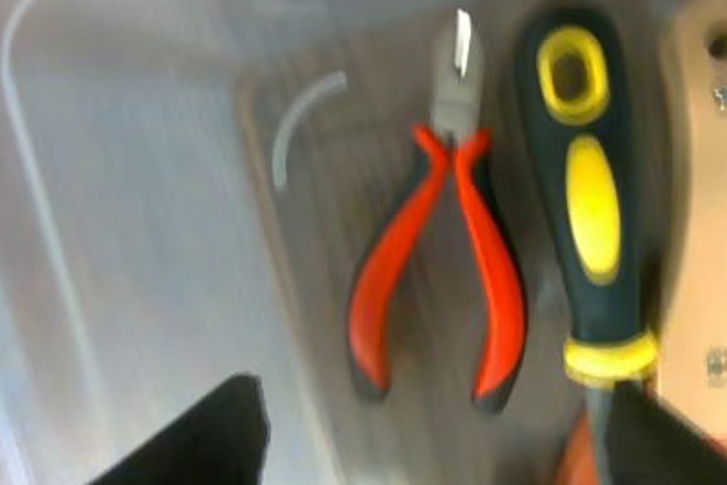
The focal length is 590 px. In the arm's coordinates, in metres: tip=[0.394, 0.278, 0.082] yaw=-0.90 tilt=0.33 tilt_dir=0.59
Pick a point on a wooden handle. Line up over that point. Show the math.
Wooden handle: pixel (718, 40)
Spot straight below the gripper: (425, 272)
Offset right in the image ≈ 0.078 m
Offset up in the image ≈ 0.069 m
Image right, in the arm's axes = (cos(yaw), sin(yaw)) = (cos(-0.90), sin(-0.90)) = (0.622, -0.783)
Image up, in the arm's axes = (-sin(yaw), cos(yaw)) = (0.783, 0.622)
Move = offset right * image right + offset up * image up = 0.078 * (0.622, -0.783) + 0.069 * (0.783, 0.622) = (0.103, -0.018) m
Goal = tip + move = (0.394, 0.278) + (0.103, -0.018) = (0.497, 0.260) m
Length of the move = sqrt(0.103^2 + (-0.018)^2) = 0.105 m
Lined up before the move (within 0.02 m)? 0.105 >= 0.02, so no
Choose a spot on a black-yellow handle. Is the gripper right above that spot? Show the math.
Black-yellow handle: pixel (569, 59)
Spot straight below the gripper: (425, 272)
Offset right in the image ≈ 0.036 m
Offset up in the image ≈ 0.062 m
Image right, in the arm's axes = (cos(yaw), sin(yaw)) = (cos(-0.90), sin(-0.90)) = (0.622, -0.783)
Image up, in the arm's axes = (-sin(yaw), cos(yaw)) = (0.783, 0.622)
Move = offset right * image right + offset up * image up = 0.036 * (0.622, -0.783) + 0.062 * (0.783, 0.622) = (0.071, 0.010) m
Goal = tip + move = (0.394, 0.278) + (0.071, 0.010) = (0.465, 0.288) m
Length of the move = sqrt(0.071^2 + 0.010^2) = 0.072 m
Lined up (within 0.02 m)? 0.072 >= 0.02, so no
